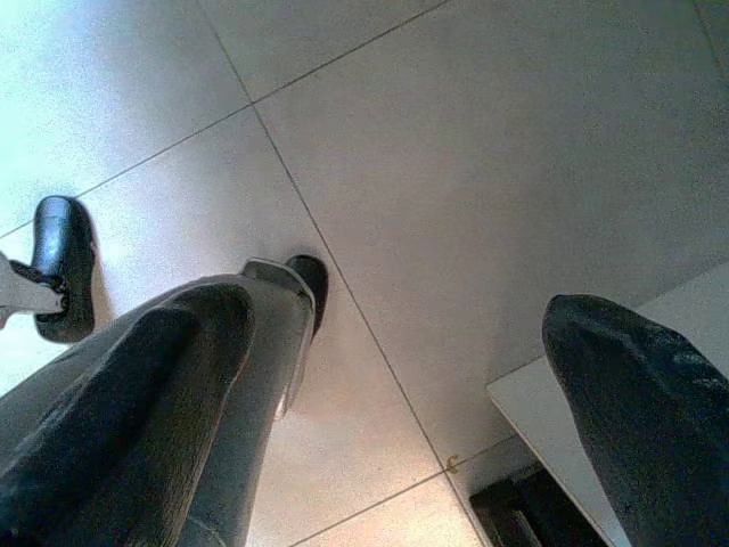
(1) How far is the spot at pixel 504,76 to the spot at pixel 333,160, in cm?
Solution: 25.3 centimeters
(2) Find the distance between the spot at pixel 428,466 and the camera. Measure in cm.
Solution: 68.6 centimeters
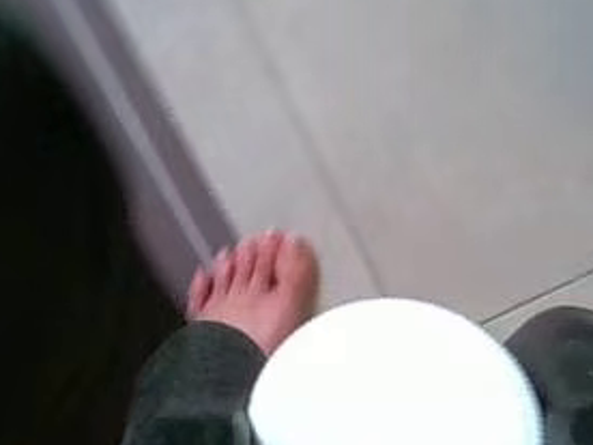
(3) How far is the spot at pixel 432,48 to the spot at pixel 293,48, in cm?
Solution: 10.6 centimeters
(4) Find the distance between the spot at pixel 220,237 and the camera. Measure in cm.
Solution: 70.6 centimeters
